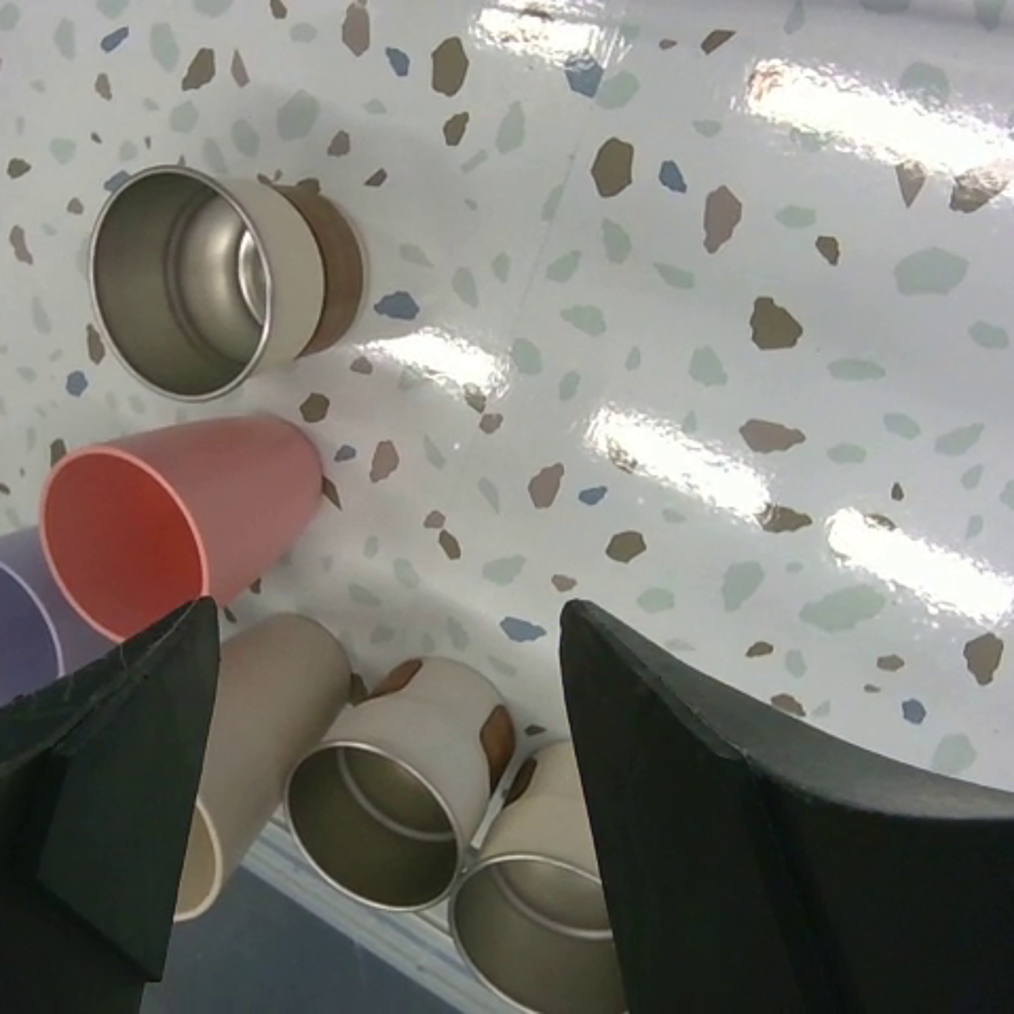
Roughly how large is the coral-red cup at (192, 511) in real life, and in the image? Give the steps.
Physical span ≈ 12.0 cm
Edge pixels: (48, 564), (321, 465)
Span in the image = √((321 - 48)² + (564 - 465)²) = 290 px
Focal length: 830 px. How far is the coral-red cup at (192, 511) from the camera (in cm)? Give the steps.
Distance from the camera = focal length × physical span / span in the image = 830 × 12.0 / 290 = 34.3 cm
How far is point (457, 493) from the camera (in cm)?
35.3
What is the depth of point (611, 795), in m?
0.115
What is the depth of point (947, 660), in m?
0.291
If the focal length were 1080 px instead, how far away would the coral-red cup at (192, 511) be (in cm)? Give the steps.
Distance from the camera = focal length × physical span / span in the image = 1080 × 12.0 / 290 = 44.7 cm
